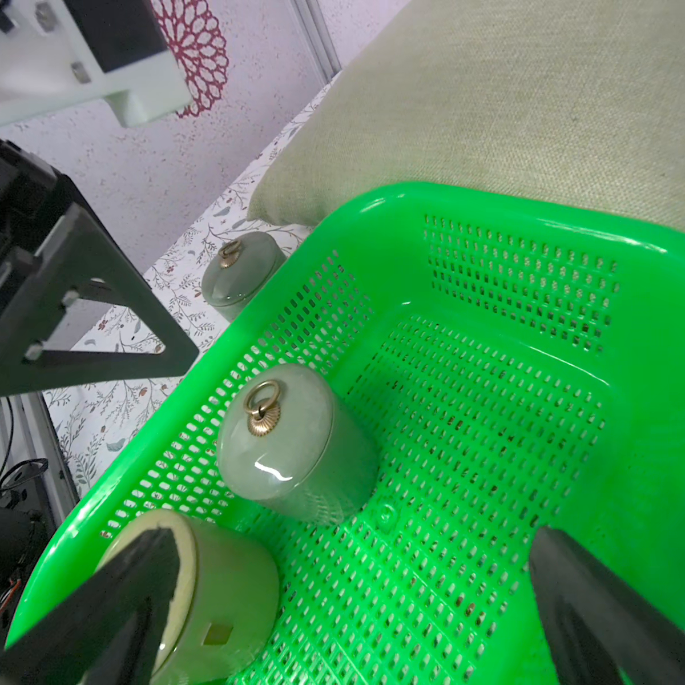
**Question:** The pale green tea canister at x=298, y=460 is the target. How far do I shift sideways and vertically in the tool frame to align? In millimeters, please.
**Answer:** left by 32 millimeters, down by 65 millimeters

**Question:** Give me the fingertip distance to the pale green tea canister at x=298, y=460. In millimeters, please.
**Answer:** 122 millimeters

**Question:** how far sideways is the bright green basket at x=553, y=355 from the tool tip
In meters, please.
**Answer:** right by 0.141 meters

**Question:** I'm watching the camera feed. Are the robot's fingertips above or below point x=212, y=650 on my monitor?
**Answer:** above

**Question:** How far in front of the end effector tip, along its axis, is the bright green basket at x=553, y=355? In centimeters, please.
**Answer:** 17.8 centimeters

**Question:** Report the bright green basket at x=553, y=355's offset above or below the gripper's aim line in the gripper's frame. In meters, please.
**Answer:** down by 0.046 meters

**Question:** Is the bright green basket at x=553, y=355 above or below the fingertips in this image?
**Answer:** above

